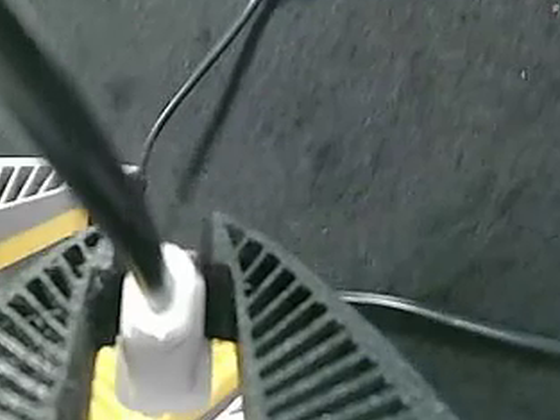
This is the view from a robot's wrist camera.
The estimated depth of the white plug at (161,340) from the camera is 11.6 centimetres.
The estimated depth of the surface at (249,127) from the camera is 28.1 centimetres.
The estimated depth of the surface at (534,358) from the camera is 20.9 centimetres.
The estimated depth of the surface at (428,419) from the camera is 9.3 centimetres.
